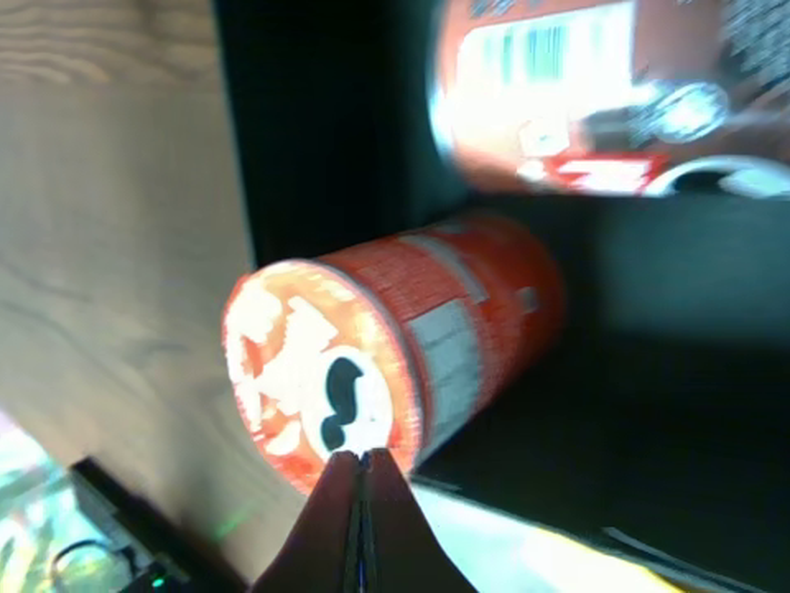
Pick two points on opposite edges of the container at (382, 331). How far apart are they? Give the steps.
Physical size ≈ 6.2 cm
Edges: (374, 241), (426, 453)
Size in pixels = √((426 − 374)² + (453 − 241)²) = 218 px
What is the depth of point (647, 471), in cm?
14.7
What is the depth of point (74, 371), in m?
0.54
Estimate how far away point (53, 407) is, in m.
0.62
